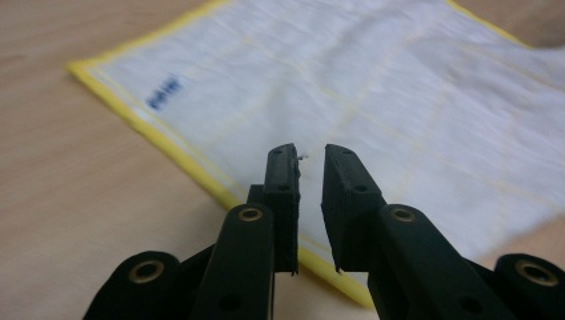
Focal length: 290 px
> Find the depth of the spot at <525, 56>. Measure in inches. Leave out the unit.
9.1
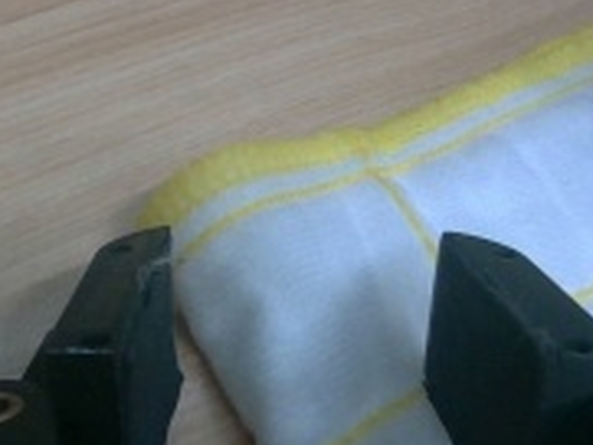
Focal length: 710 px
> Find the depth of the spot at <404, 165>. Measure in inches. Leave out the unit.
4.9
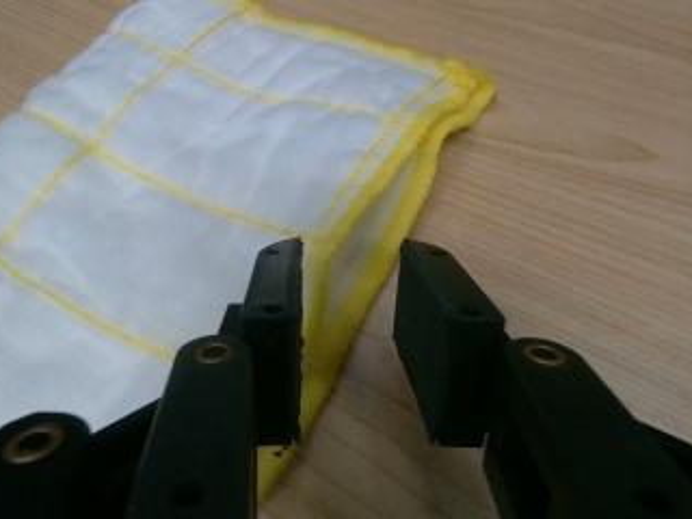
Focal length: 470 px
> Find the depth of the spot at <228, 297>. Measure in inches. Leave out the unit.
5.2
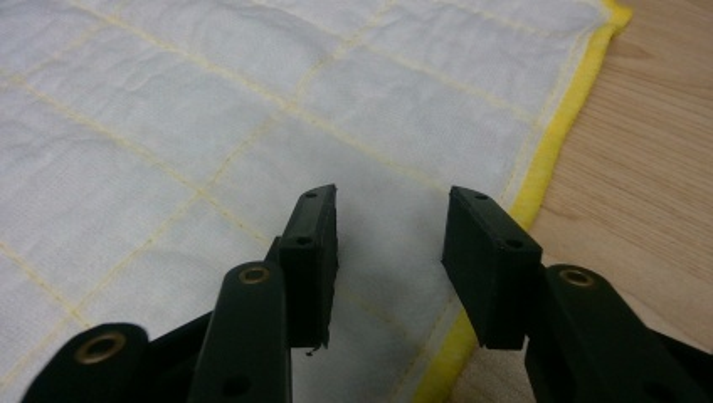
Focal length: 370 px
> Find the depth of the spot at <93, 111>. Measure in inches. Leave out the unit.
5.4
